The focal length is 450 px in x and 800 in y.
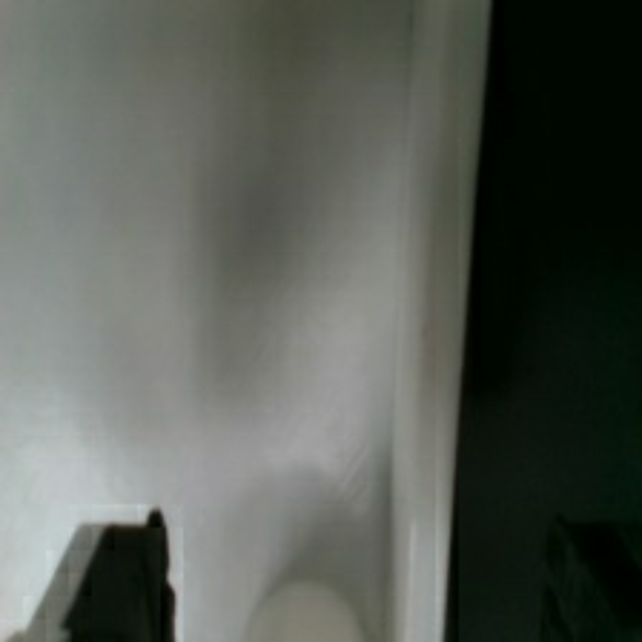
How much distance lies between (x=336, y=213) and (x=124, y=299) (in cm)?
5.1

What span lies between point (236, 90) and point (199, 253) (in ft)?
0.07

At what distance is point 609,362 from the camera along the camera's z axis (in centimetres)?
11.1

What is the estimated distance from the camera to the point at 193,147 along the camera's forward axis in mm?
101

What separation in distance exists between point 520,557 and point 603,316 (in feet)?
0.13

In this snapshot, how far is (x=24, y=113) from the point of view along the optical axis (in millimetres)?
99

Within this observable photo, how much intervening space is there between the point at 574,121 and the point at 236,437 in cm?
8.9

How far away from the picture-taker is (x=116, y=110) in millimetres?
99

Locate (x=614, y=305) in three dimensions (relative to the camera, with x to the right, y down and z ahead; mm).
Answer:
(69, -1, 109)

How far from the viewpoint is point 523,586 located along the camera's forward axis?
12.2cm

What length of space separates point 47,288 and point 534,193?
0.11 m

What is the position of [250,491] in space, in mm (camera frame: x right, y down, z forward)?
(-19, 25, 116)

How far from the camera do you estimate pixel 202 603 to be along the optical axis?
0.12m

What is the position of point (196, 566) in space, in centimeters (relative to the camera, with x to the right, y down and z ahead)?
(-3.4, 3.7, 11.9)

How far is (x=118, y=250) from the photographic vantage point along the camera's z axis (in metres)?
0.10

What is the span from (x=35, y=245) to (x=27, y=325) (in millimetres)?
12

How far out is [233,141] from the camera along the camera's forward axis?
0.330 feet

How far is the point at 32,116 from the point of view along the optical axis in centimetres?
9.9
